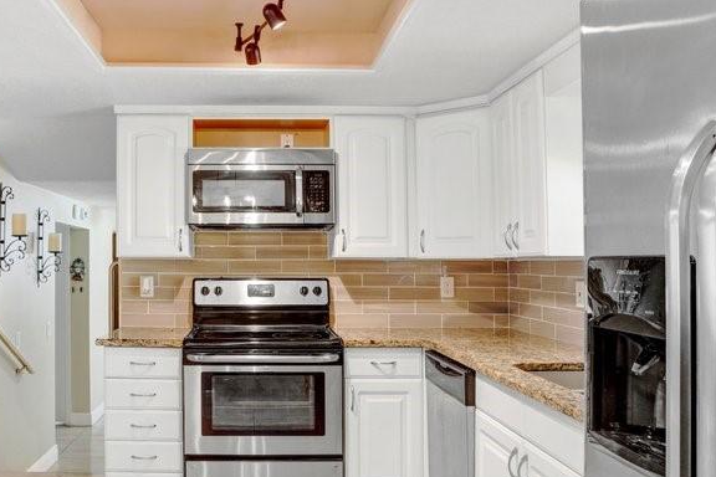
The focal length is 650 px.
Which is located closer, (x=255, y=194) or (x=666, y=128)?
(x=666, y=128)

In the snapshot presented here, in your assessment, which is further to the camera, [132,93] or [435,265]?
[435,265]

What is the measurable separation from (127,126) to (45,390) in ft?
8.87

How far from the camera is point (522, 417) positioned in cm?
220

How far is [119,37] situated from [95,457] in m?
3.20

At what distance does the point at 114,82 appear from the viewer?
3038 millimetres

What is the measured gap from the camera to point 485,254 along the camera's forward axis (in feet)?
11.6

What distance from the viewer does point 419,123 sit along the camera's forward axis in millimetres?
3668

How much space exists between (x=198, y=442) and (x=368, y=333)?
110 cm

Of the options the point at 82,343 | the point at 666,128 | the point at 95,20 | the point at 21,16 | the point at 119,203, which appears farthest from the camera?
the point at 82,343

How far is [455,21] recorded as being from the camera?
2500 millimetres

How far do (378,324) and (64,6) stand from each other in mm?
2398

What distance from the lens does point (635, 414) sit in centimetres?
113

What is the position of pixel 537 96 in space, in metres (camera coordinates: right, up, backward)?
(0.75, 0.60, -2.95)

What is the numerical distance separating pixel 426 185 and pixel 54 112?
216 cm

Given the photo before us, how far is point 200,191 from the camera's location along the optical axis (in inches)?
132

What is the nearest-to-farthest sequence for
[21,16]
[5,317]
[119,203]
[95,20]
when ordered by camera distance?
[21,16] → [95,20] → [119,203] → [5,317]

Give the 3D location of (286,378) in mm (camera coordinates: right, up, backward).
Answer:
(-359, -689, -3152)

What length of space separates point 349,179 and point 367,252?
41 centimetres

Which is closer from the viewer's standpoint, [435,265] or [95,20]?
[95,20]

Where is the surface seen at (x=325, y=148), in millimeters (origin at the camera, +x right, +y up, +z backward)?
(-193, 490, -3573)

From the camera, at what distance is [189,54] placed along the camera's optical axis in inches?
120

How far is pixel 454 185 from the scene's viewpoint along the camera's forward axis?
11.8 feet
